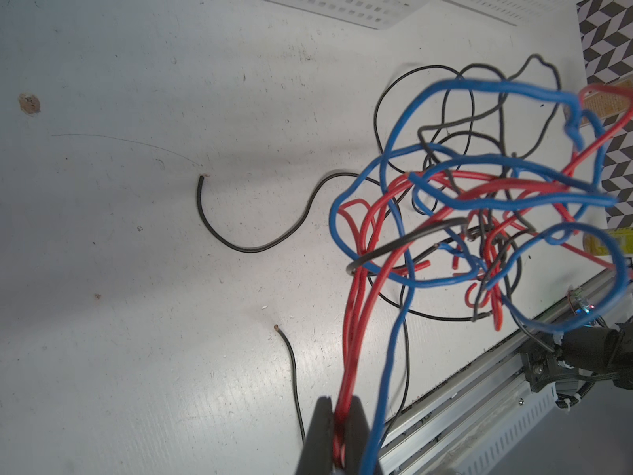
| camera-to-spot at pixel <477, 355> distance | 13 in. |
| the spot at pixel <205, 47> vs the spot at pixel <511, 455> farther | The spot at pixel <511, 455>. |
| nearer of the spot at pixel <542, 308> and the spot at pixel <260, 120> | The spot at pixel <260, 120>. |
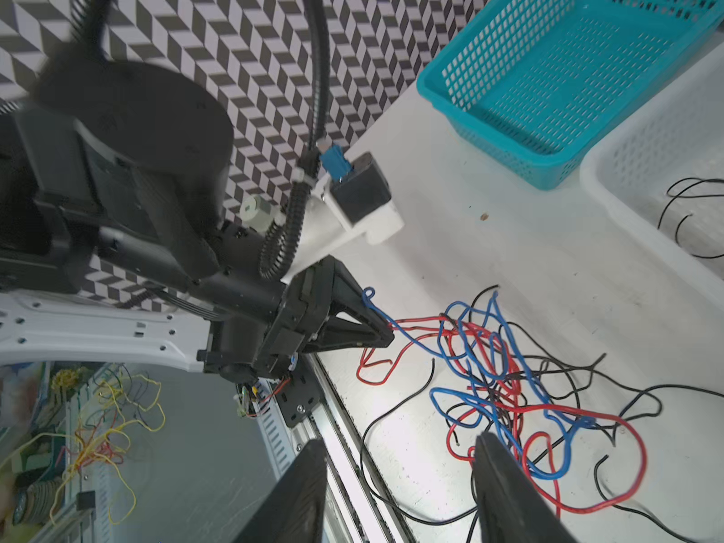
| camera-to-spot at pixel <565, 137> distance | 17 in. |
| the spot at pixel <592, 332> vs the spot at pixel <120, 262> farther | The spot at pixel <592, 332>. |
| nearer of the spot at pixel <391, 26> and the spot at pixel <366, 486> | The spot at pixel <366, 486>. |
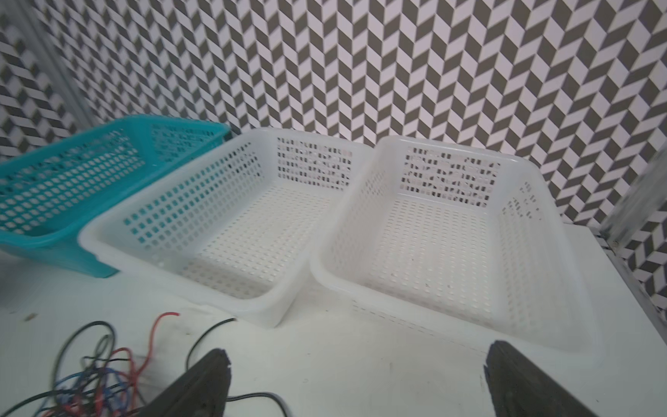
| camera-to-spot at pixel <584, 40> distance | 13 in. |
| the spot at pixel <153, 240> vs the spot at pixel <312, 173> farther | The spot at pixel <312, 173>. |
| nearer of the spot at pixel <289, 82> and the spot at pixel <58, 233> | The spot at pixel <58, 233>. |
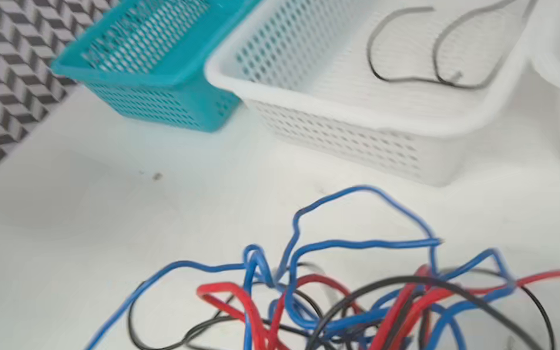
| camera-to-spot at pixel <78, 14> distance | 29 in. |
| the spot at pixel <81, 120> vs the spot at pixel <184, 174> farther | The spot at pixel <81, 120>. |
| nearer of the spot at pixel <160, 151> and the spot at pixel <285, 114> | The spot at pixel <285, 114>. |
